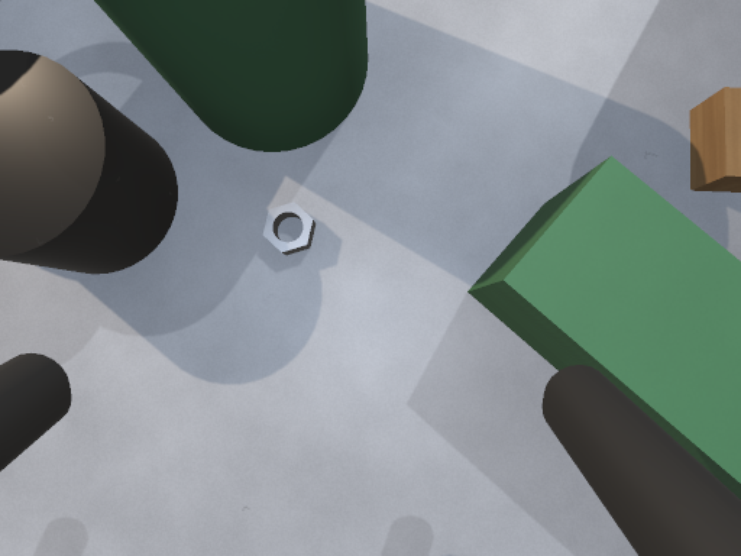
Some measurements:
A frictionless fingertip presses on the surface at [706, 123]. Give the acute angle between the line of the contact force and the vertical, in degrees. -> approx. 90°
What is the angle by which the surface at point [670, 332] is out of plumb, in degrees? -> approx. 90°
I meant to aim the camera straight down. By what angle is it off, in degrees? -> approx. 5°
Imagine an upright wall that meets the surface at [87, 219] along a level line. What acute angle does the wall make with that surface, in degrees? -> approx. 1°
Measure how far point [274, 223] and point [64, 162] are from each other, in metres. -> approx. 0.06 metres
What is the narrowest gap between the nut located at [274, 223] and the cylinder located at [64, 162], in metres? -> approx. 0.04 metres
